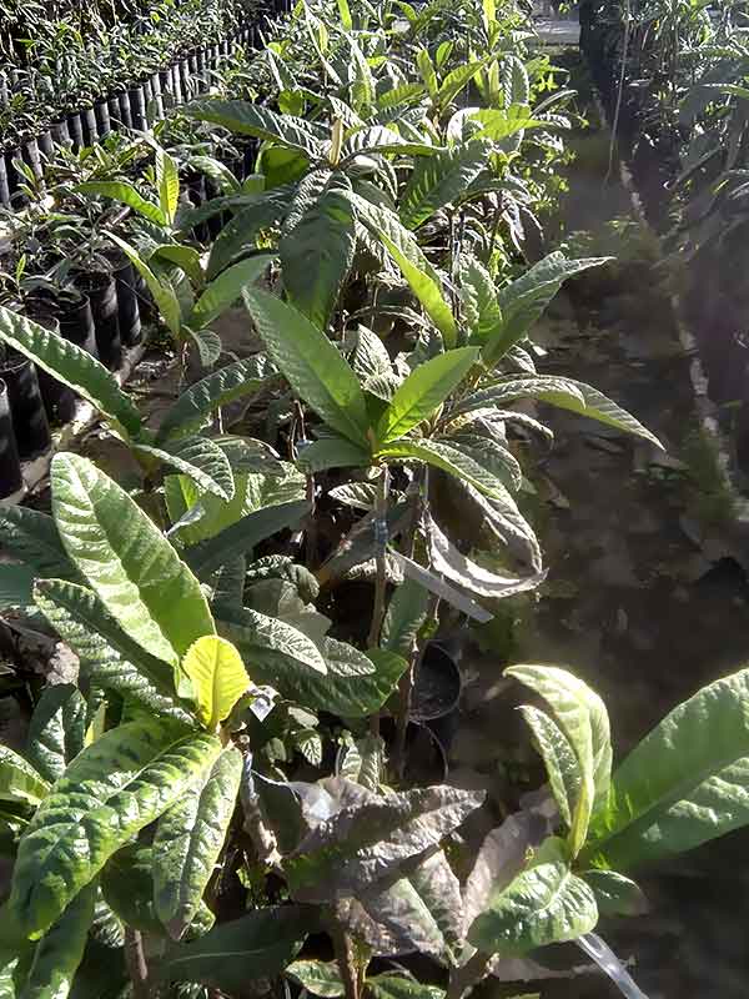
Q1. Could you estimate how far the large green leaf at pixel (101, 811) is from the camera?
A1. 104.3 cm.

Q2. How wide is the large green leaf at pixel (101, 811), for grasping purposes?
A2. 6.8 cm.

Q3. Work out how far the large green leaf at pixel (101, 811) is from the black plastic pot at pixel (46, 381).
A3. 229.8 cm.

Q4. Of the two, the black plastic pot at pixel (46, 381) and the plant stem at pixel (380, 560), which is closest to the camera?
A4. The plant stem.

